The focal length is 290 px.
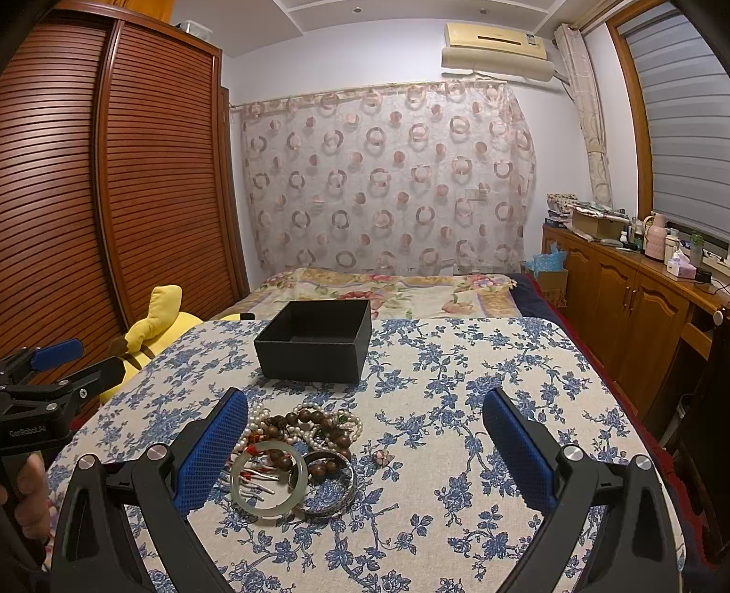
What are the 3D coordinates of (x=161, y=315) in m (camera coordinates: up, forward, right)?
(-0.043, 0.638, -0.547)

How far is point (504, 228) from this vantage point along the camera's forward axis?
1997mm

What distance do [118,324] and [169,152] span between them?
2.328 feet

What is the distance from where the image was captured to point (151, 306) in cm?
61.8

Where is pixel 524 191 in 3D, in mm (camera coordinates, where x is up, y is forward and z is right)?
(814, 1864, 1207)

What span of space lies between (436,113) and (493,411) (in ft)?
7.45

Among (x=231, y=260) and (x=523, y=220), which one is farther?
(x=523, y=220)

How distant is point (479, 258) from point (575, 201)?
899 millimetres

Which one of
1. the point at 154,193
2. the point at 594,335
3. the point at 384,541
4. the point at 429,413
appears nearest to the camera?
the point at 384,541

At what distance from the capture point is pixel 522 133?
171.3 centimetres

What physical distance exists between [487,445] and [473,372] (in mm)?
117

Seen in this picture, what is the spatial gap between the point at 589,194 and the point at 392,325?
230.5 cm

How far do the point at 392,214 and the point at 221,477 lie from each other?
2116mm

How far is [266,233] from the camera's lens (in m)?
2.33

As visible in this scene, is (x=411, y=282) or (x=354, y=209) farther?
(x=354, y=209)

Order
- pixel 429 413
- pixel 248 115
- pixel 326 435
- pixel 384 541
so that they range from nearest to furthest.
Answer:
pixel 384 541, pixel 326 435, pixel 429 413, pixel 248 115

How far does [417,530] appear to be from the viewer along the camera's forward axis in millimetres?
158

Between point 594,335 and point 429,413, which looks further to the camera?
point 594,335

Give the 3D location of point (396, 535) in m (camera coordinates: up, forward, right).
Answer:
(-0.172, 0.156, 0.023)

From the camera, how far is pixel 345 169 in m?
2.06

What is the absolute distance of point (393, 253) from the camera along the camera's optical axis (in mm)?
2245

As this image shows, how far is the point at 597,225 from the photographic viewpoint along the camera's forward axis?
123.6 cm

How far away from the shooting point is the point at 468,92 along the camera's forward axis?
66.52 inches
